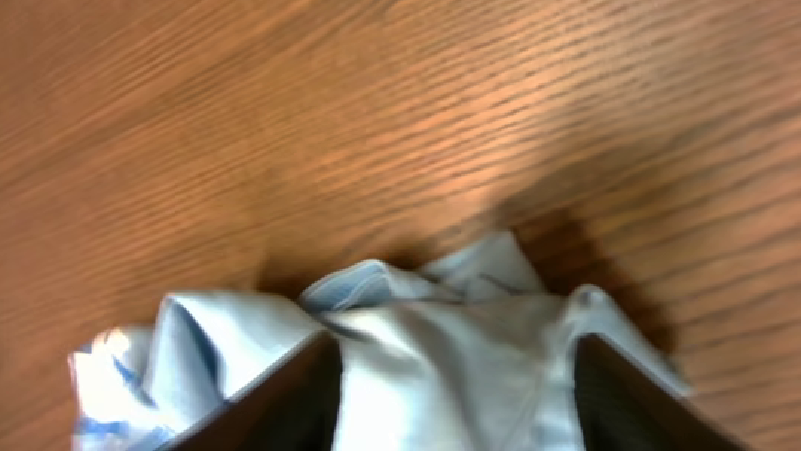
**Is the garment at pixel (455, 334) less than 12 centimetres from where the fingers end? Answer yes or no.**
yes

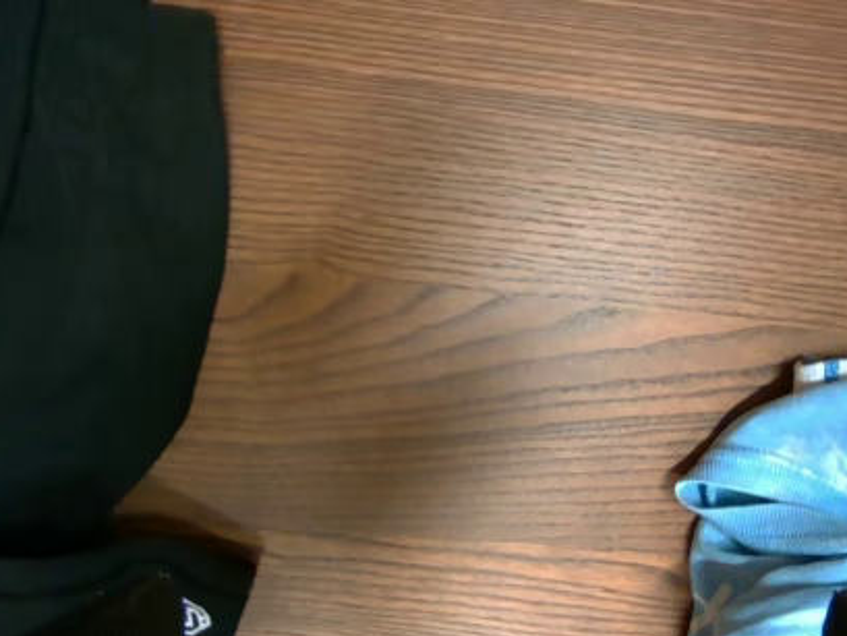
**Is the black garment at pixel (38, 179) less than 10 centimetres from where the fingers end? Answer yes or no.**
no

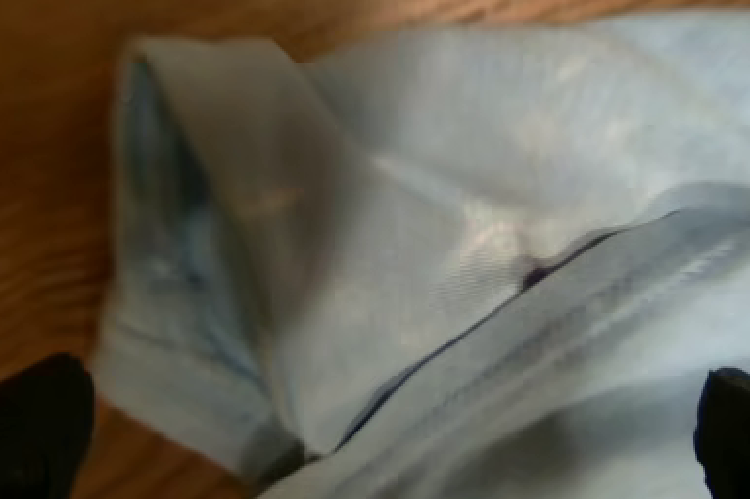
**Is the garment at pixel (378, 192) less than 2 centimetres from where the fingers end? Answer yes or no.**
no

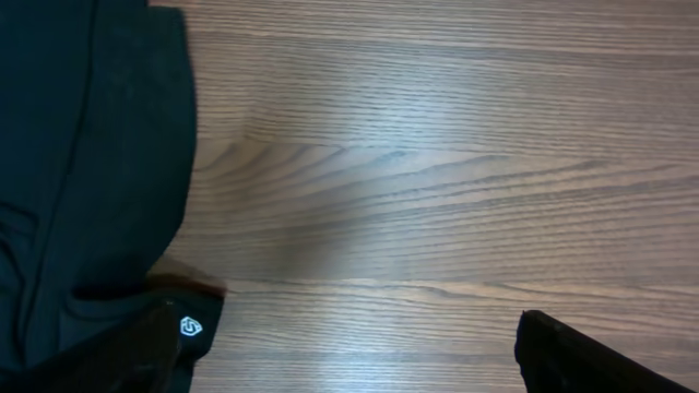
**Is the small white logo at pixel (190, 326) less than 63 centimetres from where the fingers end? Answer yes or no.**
yes

